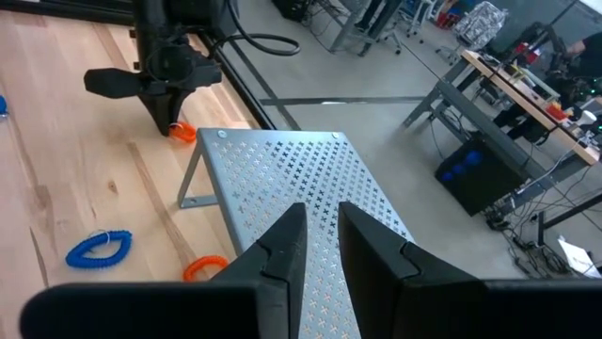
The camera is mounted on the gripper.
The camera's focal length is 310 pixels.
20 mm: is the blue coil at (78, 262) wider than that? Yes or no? yes
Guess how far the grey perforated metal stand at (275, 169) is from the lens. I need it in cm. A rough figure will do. 33 cm from the camera.
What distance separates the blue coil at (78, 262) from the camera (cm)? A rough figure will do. It's roughly 31 cm from the lens.
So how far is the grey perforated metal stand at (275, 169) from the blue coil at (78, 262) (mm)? roughly 218 mm
